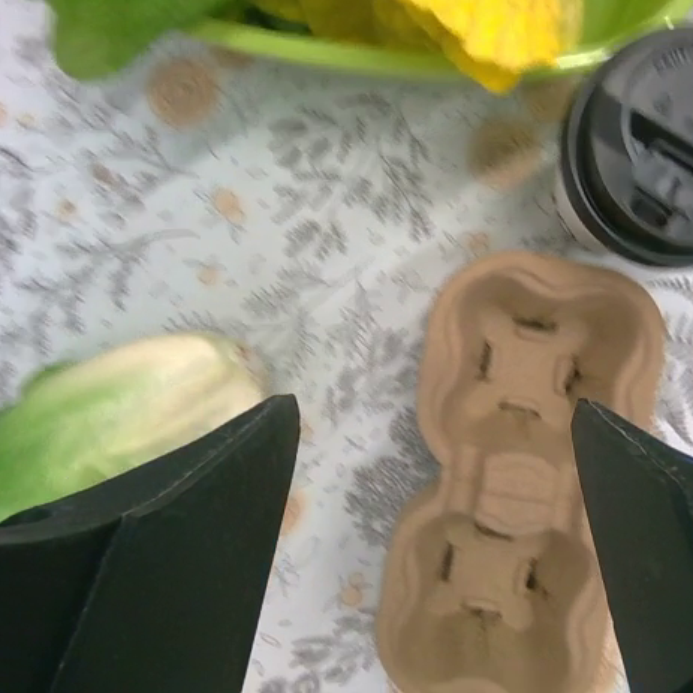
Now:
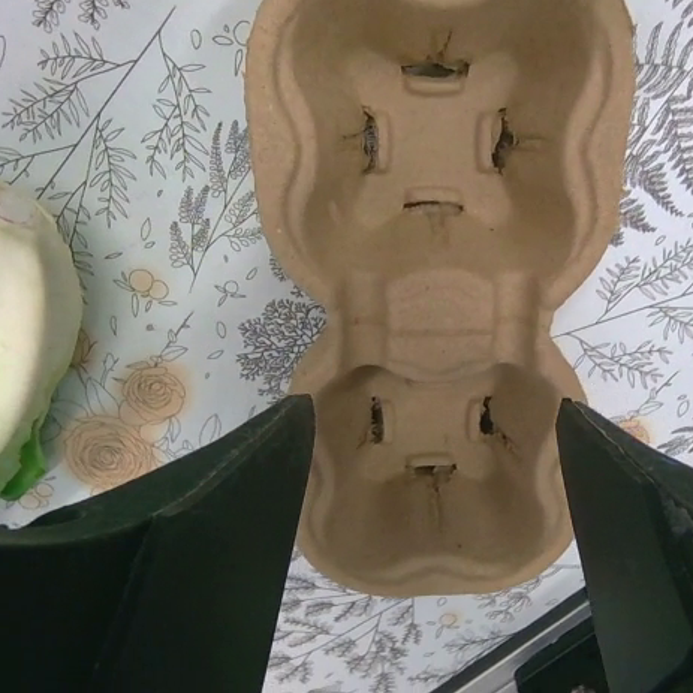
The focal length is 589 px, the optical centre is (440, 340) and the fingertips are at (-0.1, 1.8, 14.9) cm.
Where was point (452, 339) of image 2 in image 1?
[523, 503]
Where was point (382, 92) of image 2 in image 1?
[499, 332]
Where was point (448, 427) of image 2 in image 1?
[500, 579]
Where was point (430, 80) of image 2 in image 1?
[530, 330]
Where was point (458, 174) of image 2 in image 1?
[540, 392]
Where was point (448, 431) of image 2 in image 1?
[499, 583]
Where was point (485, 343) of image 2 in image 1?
[545, 511]
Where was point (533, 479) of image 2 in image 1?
[564, 629]
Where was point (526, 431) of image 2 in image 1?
[563, 588]
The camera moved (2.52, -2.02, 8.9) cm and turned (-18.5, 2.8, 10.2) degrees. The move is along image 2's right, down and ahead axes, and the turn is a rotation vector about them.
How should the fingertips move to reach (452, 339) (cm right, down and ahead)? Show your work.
In image 1: (523, 503)
Lens distortion: small
With the camera's turn undone = (523, 503) rotated by (18.5, -2.8, -10.2) degrees = (501, 295)
Parallax in x = 501 - 452 = 49 px
Pixels from centre = 501 - 440 = 61 px
Depth = (focal length × move right - pixels from centre × move ahead) / parallax = (589 × 2.52 - 61 × 8.9) / 49 = (1484.28 - 542.9) / 49 = 941.38 / 49 = 19.2 cm
Right of the camera = (x - centre x) × depth / focal length = (452 - 440) × 19.2 / 589 = 0.4 cm
Down from the camera = (y - centre y) × depth / focal length = (339 - 340) × 19.2 / 589 = 0.0 cm
Offset = (right, down, depth) - fingertips = (0.4, 0.0, 19.2) - (-0.1, 1.8, 14.9) = (0.5, -1.8, 4.3) cm
Between the fingers? no
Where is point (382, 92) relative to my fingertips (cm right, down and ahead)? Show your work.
In image 1: (499, 332)
Lens distortion: small
With the camera's turn undone = (499, 332) rotated by (18.5, -2.8, -10.2) degrees = (453, 127)
Parallax in x = 453 - 382 = 71 px
Pixels from centre = 453 - 440 = 13 px
Depth = (focal length × move right - pixels from centre × move ahead) / parallax = (589 × 2.52 - 13 × 8.9) / 71 = (1484.28 - 115.7) / 71 = 1368.58 / 71 = 19.3 cm
Right of the camera = (x - centre x) × depth / focal length = (382 - 440) × 19.3 / 589 = -1.9 cm
Down from the camera = (y - centre y) × depth / focal length = (92 - 340) × 19.3 / 589 = -8.1 cm
Offset = (right, down, depth) - fingertips = (-1.9, -8.1, 19.3) - (-0.1, 1.8, 14.9) = (-1.8, -9.9, 4.4) cm
Between the fingers? no
